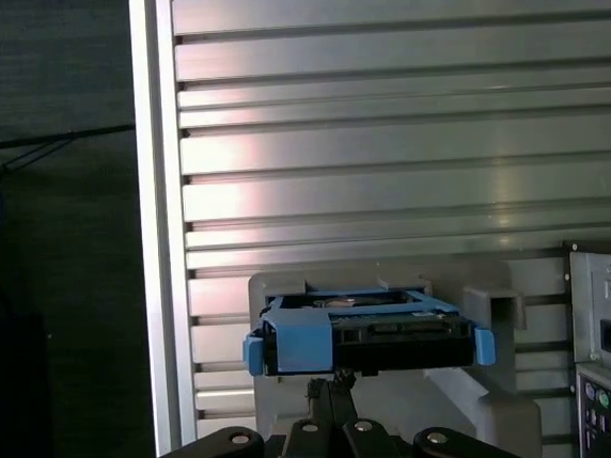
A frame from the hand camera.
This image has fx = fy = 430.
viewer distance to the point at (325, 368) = 19.6 cm
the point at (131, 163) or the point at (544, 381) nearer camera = the point at (544, 381)
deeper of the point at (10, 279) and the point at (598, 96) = the point at (10, 279)
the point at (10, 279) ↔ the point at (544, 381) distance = 132.4 cm
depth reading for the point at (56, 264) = 117.6 cm
